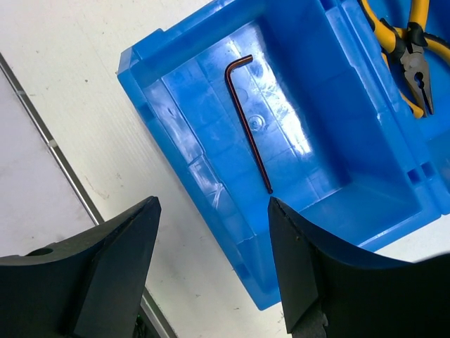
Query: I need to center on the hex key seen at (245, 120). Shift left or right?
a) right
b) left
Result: a) right
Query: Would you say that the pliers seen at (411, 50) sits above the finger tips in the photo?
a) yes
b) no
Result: a) yes
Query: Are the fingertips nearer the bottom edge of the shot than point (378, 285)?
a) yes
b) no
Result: b) no
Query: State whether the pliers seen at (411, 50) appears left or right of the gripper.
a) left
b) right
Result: b) right
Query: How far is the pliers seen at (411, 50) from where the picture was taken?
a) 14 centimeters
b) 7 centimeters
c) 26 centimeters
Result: c) 26 centimeters
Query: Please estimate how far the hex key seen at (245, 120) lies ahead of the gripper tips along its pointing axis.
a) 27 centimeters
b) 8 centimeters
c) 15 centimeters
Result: c) 15 centimeters
